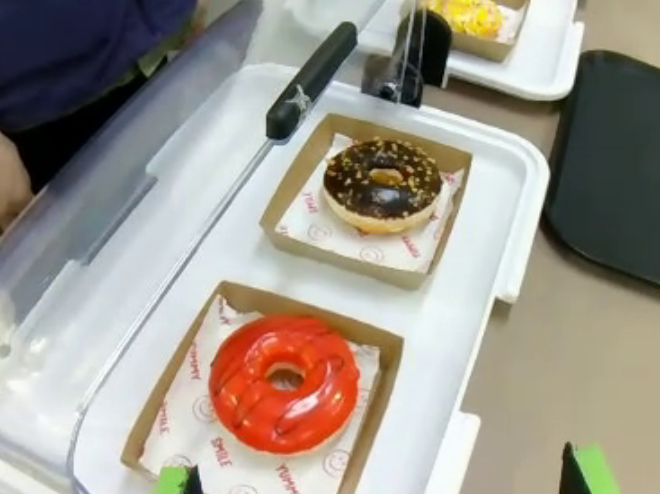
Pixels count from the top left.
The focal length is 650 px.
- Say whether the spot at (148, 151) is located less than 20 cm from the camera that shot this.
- No
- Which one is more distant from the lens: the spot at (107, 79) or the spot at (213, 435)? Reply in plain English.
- Looking at the spot at (107, 79) and the spot at (213, 435), the one further back is the spot at (107, 79).
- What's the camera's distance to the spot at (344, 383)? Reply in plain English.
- The camera sees the spot at (344, 383) at a depth of 38.1 cm.
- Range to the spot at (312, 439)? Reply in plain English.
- In camera coordinates, the spot at (312, 439) has a depth of 36.4 cm.
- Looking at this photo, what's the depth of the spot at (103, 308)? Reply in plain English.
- The picture puts the spot at (103, 308) at a depth of 24.0 cm.
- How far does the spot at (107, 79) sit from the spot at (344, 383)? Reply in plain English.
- The segment joining the spot at (344, 383) and the spot at (107, 79) has a length of 44.9 cm.
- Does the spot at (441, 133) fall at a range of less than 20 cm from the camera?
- No
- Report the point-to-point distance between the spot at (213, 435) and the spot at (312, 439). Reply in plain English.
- In the real scene, the spot at (213, 435) and the spot at (312, 439) are separated by 6.8 cm, point to point.
